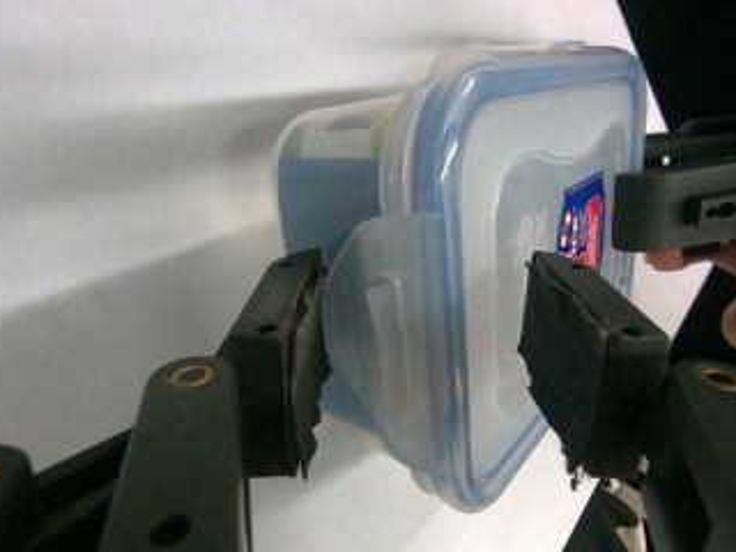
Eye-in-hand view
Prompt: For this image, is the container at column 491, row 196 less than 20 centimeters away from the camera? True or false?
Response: True

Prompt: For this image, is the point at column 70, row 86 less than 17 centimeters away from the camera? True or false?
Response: True

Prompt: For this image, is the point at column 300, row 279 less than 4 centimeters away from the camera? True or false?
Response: False

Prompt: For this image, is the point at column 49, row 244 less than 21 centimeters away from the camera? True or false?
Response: True

